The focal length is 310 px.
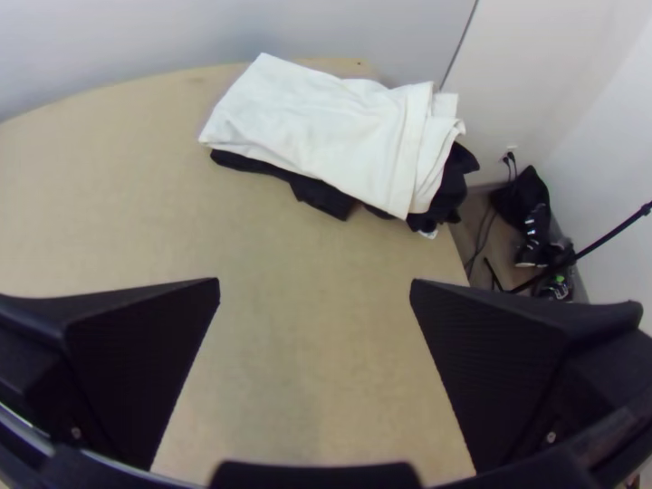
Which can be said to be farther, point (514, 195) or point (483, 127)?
point (514, 195)

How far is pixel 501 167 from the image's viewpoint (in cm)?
126.8

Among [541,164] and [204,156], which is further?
[541,164]

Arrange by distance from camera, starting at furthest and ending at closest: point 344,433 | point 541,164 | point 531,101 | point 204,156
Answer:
point 541,164 → point 531,101 → point 204,156 → point 344,433

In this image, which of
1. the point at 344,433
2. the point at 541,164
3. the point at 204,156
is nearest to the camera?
the point at 344,433

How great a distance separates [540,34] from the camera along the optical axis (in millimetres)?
575

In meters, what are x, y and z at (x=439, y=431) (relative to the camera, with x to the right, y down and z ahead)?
(0.121, 0.205, 0.275)

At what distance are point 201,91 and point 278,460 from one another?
511 millimetres

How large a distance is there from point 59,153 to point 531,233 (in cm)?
180.4

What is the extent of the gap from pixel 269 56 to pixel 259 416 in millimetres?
460

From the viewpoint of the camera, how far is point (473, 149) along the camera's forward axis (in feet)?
3.513

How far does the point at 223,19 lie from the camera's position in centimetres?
42.9

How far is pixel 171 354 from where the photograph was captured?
7.4cm

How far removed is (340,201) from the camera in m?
0.340

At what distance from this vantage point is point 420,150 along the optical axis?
0.304m

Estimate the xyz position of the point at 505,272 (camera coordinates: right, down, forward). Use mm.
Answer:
(896, 161, 1370)

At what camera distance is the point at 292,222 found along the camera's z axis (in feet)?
1.157

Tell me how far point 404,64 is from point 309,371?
0.683 metres

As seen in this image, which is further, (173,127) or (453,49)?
(453,49)

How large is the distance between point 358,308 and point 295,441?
154 mm

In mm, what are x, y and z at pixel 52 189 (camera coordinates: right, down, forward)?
(-403, -65, 320)

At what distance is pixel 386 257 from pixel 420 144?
0.430 ft

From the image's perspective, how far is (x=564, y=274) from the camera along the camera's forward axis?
50.16 inches
